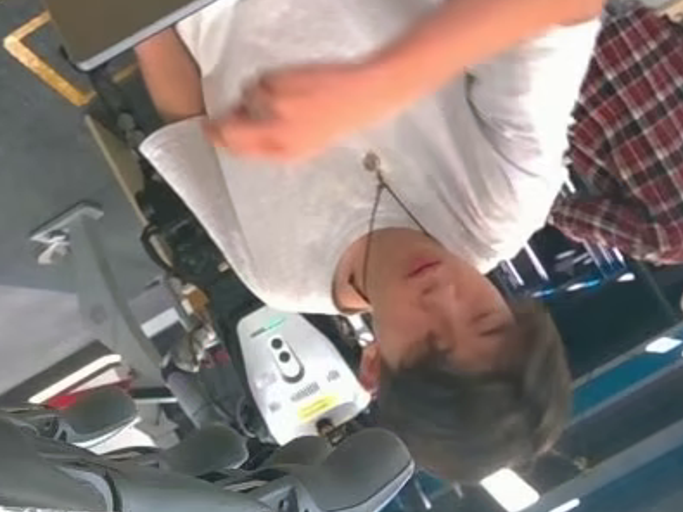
**Question:** So which is further, the spot at pixel 68,11 or the spot at pixel 344,362?
**Answer:** The spot at pixel 344,362.

**Question:** Which is closer: the spot at pixel 640,502, the spot at pixel 606,203?
**Answer:** The spot at pixel 606,203.

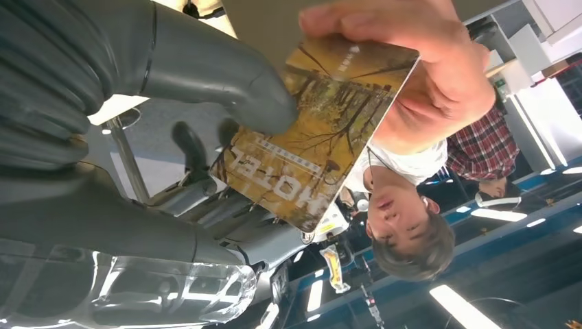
**Question:** So which is further, the spot at pixel 519,237 or the spot at pixel 495,68?
**Answer:** The spot at pixel 519,237.

**Question:** Which is closer: the spot at pixel 486,127, the spot at pixel 294,68?
**Answer:** The spot at pixel 294,68.

